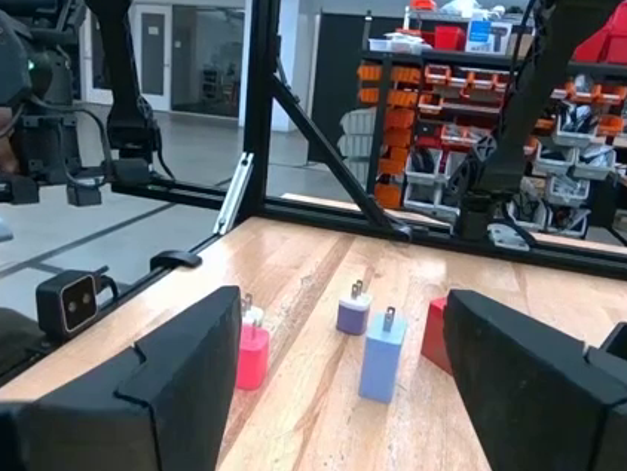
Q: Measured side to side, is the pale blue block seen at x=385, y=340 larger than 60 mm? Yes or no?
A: No.
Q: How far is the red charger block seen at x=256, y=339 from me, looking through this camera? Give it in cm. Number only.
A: 39.0
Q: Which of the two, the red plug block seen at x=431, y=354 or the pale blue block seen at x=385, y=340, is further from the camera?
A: red plug block
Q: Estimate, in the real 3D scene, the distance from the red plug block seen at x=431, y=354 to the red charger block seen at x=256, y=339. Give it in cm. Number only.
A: 17.1
